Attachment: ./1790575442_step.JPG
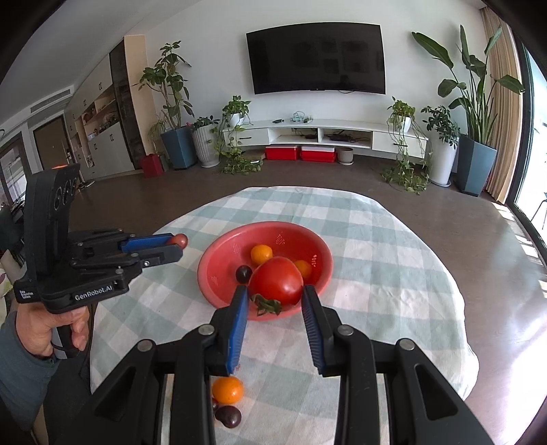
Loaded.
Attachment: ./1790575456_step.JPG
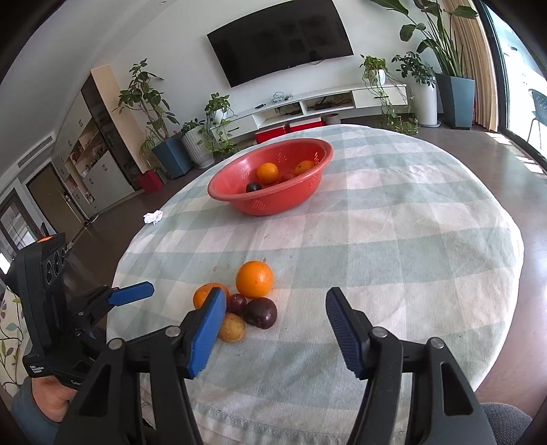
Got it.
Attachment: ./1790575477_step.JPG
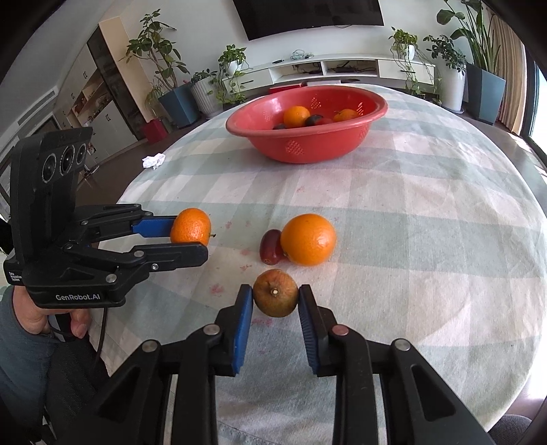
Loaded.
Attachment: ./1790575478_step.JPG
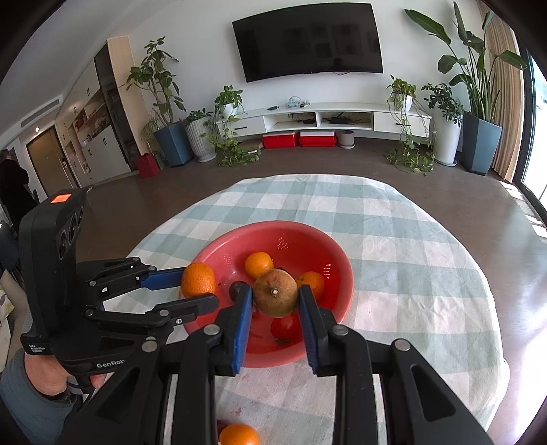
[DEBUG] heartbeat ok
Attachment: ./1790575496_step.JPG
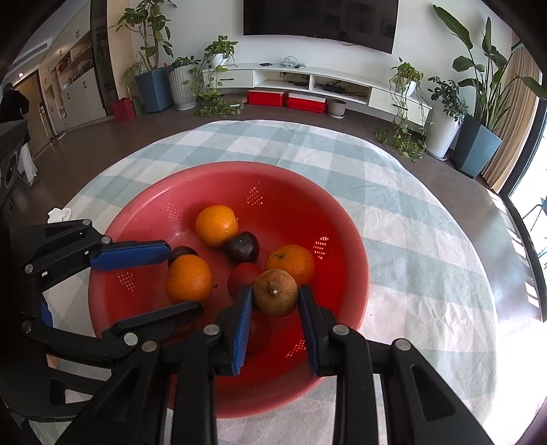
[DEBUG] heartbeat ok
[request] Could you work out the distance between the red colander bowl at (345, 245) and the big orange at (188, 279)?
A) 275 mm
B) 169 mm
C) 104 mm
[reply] C
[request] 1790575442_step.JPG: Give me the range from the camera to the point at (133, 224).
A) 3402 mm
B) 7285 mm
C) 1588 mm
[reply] C
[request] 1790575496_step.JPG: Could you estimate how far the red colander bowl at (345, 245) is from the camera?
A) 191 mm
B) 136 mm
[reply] B
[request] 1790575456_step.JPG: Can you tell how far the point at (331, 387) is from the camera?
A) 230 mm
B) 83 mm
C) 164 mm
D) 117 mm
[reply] D
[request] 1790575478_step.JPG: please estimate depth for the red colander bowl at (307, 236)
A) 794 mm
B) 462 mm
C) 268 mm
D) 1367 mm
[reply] C
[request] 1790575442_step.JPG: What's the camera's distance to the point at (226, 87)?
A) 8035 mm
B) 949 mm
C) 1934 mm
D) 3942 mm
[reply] C
